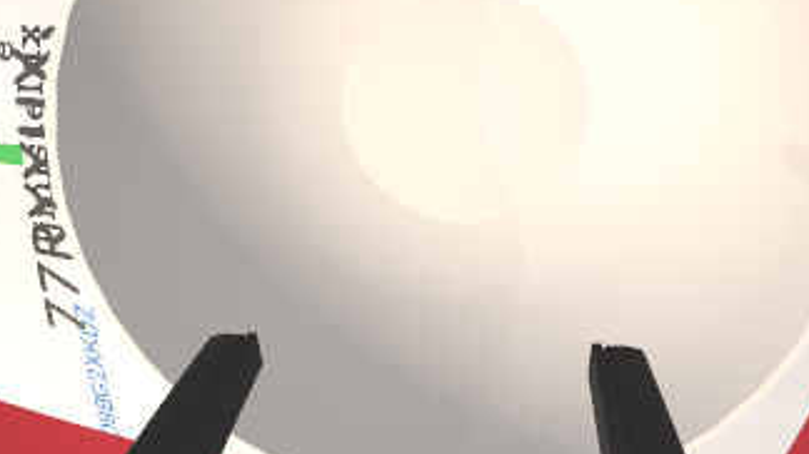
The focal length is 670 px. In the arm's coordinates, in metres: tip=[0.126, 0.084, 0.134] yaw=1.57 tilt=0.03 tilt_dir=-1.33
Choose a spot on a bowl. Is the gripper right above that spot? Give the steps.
Bowl: at (460, 111)
Where the gripper would land: (474, 130)
Gap right in the picture ≈ -0.004 m
Gap up in the picture ≈ 0.005 m
Picture right, in the arm's axes = (cos(yaw), sin(yaw)) = (cos(1.57), sin(1.57)) = (0.001, 1.000)
Picture up, in the arm's axes = (-sin(yaw), cos(yaw)) = (-1.000, 0.001)
Move = gap right * picture right + gap up * picture up = -0.004 * (0.001, 1.000) + 0.005 * (-1.000, 0.001) = (-0.005, -0.004) m
Goal = tip + move = (0.126, 0.084) + (-0.005, -0.004) = (0.121, 0.080) m
Distance to move = sqrt((-0.005)^2 + (-0.004)^2) = 0.006 m
Lined up (within 0.02 m)? 0.006 < 0.02, so yes
